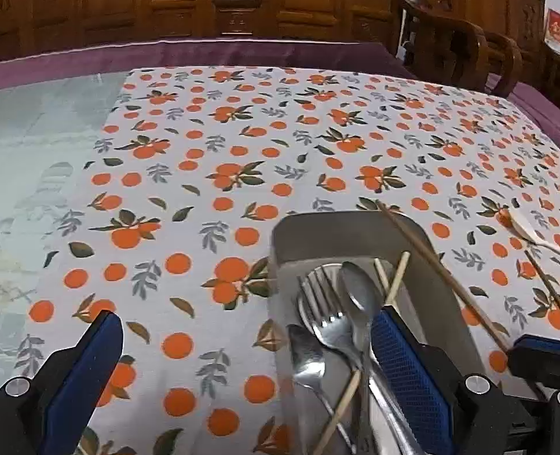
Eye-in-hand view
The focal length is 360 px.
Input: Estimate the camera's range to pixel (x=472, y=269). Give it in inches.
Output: 12.4
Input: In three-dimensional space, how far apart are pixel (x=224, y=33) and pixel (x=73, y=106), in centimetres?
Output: 80.6
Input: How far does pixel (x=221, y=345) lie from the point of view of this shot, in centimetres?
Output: 24.1
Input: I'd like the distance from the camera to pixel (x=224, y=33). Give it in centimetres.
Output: 110.1
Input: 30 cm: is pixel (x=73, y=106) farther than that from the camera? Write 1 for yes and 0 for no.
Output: 1
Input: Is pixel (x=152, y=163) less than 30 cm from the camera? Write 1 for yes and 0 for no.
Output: 0
